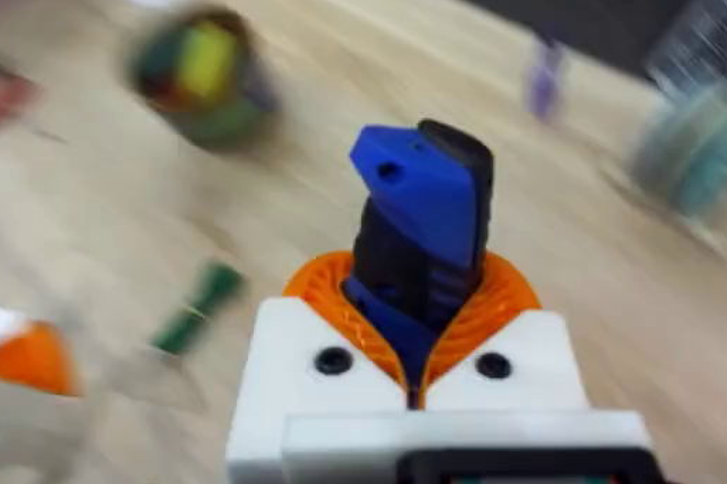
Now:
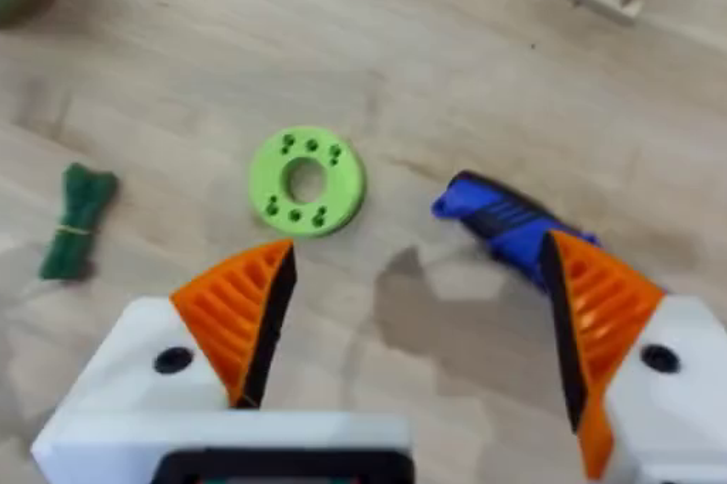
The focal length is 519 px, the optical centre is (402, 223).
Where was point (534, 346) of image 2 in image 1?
out of view
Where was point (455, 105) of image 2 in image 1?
[554, 297]
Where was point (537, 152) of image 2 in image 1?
[624, 361]
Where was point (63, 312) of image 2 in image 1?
[157, 383]
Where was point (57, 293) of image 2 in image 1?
[159, 365]
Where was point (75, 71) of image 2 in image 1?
[246, 188]
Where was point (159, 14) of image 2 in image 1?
[326, 163]
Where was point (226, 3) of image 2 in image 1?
hidden
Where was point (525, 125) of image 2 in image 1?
[616, 332]
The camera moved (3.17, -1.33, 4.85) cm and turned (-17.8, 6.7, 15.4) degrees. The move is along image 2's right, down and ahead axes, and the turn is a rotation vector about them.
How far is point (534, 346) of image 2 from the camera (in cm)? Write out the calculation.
Match in image 1: out of view, so can't triangulate
Depth by eye ≈ 40.3 cm
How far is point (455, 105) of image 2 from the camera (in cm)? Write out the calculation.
Match in image 1: (554, 297)
Lens distortion: small
Corrected for the turn = (554, 297) rotated by (17.8, -6.7, -15.4) degrees = (484, 102)
Parallax in x = 484 − 455 = 29 px
Pixels from centre = 484 − 402 = 82 px
Depth = (focal length × move right − pixels from centre × move ahead) / parallax = (519 × 3.17 − 82 × 4.85) / 29 = (1645.23 − 397.7) / 29 = 1247.53 / 29 = 43.0 cm
